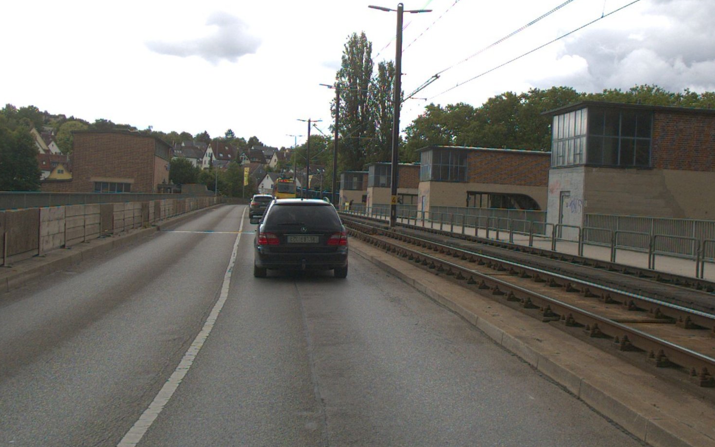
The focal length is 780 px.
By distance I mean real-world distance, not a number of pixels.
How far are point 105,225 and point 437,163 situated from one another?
3933cm

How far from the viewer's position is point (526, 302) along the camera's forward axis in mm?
10960

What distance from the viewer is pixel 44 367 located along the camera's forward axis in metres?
7.08

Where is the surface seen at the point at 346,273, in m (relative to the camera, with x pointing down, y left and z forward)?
(0.89, 0.22, 14.66)

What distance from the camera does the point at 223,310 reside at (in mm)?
10520

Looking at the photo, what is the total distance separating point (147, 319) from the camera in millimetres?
9849

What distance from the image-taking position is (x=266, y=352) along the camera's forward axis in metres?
7.88

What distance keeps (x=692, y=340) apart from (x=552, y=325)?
1.62m

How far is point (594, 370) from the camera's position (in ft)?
21.3

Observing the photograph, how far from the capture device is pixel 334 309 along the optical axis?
35.9 feet

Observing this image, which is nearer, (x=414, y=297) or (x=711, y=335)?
(x=711, y=335)

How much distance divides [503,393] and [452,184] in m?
53.0

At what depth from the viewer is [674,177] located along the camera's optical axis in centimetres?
3219

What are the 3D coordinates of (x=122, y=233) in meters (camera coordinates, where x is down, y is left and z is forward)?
(0.30, 7.03, 23.44)

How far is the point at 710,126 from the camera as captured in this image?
106 ft

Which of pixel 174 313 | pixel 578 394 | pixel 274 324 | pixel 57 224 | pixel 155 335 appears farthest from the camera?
pixel 57 224

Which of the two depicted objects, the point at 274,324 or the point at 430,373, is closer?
the point at 430,373

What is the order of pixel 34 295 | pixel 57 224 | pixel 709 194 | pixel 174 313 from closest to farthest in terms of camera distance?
pixel 174 313 → pixel 34 295 → pixel 57 224 → pixel 709 194

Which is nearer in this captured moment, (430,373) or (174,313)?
(430,373)

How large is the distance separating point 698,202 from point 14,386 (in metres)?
31.0

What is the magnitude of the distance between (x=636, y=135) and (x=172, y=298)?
82.4ft

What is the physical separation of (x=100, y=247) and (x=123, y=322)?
982 cm

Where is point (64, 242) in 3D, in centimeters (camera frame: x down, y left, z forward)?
(40, 643, 1723)
